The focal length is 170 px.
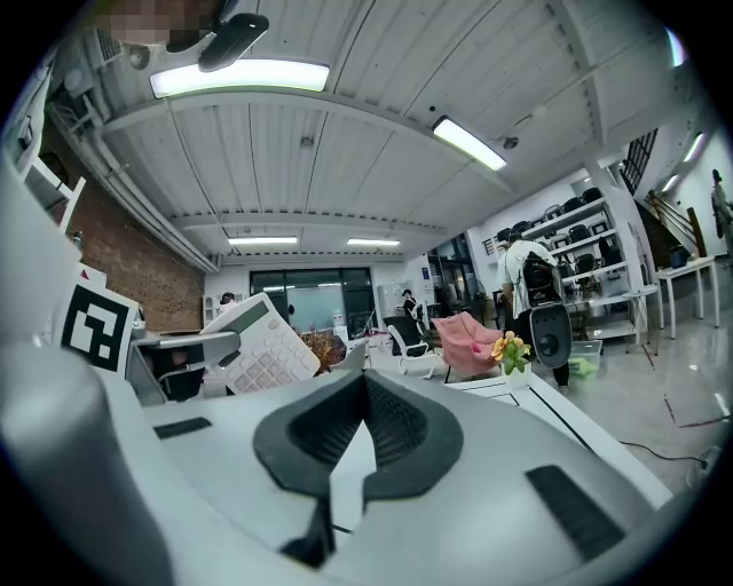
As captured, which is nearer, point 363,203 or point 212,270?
point 363,203

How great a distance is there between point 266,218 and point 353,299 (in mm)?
2896

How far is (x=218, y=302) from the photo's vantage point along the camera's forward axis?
327.9cm

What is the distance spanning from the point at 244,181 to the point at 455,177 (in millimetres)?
2953

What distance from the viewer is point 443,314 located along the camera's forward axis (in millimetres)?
5006

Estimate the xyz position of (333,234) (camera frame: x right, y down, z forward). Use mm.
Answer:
(-680, -1149, 3575)

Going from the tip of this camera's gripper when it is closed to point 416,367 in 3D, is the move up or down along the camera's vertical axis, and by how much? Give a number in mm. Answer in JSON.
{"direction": "down", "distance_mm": 717}

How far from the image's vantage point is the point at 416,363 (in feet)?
5.043

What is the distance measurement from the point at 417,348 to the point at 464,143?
225.7 cm

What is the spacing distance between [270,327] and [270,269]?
4.531 metres

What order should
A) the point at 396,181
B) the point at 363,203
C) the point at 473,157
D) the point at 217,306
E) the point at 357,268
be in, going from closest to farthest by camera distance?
the point at 473,157, the point at 396,181, the point at 363,203, the point at 217,306, the point at 357,268

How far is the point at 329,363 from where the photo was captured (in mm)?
566

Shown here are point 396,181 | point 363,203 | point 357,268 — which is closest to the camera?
point 396,181

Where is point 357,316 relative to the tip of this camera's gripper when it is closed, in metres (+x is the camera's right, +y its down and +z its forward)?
(-0.200, 0.721, 4.471)

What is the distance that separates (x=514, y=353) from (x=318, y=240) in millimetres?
3903

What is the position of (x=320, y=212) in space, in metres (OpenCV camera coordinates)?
(-0.774, -1.283, 2.754)

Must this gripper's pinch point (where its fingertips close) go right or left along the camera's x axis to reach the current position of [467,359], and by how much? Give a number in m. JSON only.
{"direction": "right", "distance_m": 1.066}

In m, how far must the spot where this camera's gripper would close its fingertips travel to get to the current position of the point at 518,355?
0.468

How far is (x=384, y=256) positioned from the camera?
4.875m

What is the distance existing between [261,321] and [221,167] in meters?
2.427

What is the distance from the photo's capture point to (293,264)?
4.233 metres

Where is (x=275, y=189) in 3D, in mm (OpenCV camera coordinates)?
(-1232, -1345, 2023)

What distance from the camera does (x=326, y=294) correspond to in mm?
4503

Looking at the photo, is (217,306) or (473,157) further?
(217,306)

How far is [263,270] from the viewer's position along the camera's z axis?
4016mm

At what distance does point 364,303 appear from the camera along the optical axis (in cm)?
465.8

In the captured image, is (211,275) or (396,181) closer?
(396,181)
